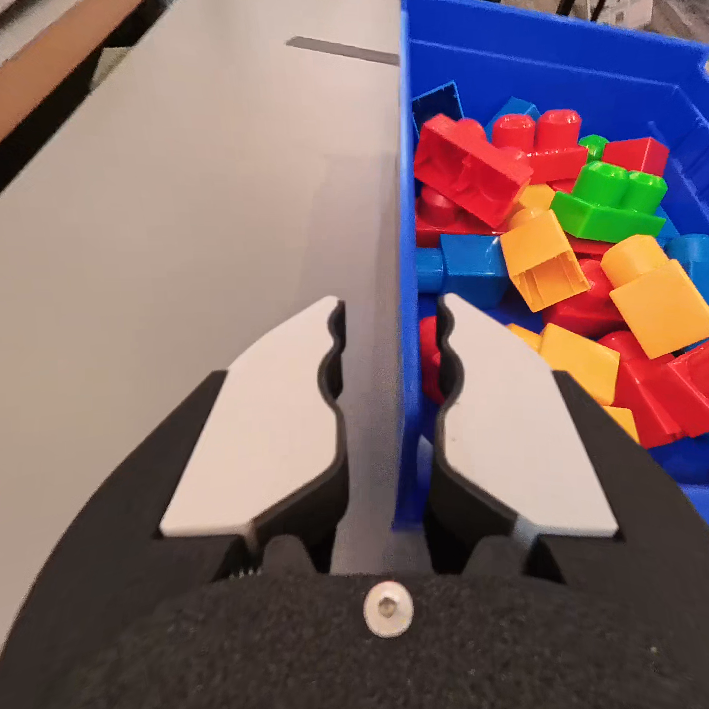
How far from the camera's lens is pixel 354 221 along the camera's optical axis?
27.4 centimetres

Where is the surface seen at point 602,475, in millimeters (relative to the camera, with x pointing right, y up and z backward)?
(43, -21, -67)

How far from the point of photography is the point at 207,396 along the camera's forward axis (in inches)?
3.54

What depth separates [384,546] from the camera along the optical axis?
0.176 meters

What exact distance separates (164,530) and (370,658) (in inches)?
1.45

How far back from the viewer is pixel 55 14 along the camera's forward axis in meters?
0.323

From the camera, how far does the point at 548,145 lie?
0.245m

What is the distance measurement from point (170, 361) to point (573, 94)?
31.9 centimetres

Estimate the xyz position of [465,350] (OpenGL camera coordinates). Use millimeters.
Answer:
(28, 1, -97)

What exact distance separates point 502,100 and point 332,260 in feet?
0.575

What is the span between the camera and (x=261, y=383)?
9.2cm

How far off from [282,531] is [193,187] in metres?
0.270

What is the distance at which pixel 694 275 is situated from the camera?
0.199 metres

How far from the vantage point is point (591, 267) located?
0.204 metres

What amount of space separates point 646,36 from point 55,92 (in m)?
0.481

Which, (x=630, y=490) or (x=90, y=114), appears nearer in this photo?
(x=630, y=490)

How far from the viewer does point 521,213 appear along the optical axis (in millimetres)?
221

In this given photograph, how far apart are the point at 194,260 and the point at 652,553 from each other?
0.250 m

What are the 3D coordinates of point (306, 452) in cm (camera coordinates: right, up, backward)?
(-0.8, -1.8, -7.6)
